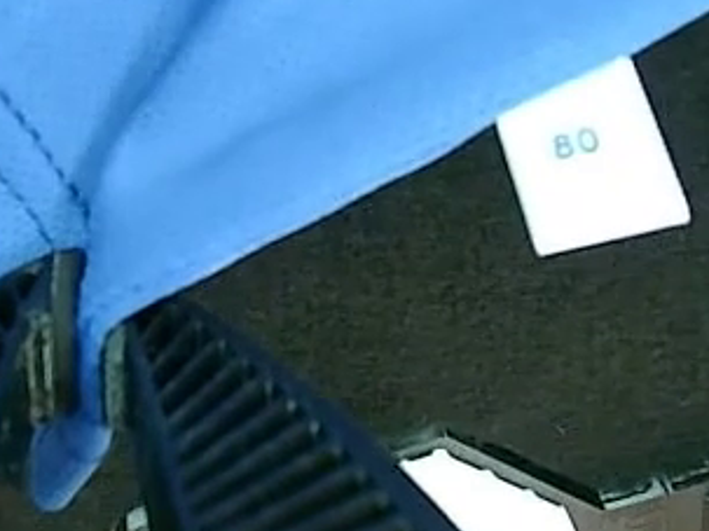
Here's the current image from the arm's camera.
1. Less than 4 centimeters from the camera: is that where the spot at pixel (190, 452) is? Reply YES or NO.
NO
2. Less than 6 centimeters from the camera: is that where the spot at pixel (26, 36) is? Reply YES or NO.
NO
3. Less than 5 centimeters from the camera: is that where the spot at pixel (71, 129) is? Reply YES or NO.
NO
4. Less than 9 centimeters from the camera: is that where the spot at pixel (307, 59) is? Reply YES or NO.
NO
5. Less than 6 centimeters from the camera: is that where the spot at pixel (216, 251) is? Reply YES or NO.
NO
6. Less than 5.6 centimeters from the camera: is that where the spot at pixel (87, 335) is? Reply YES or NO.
NO
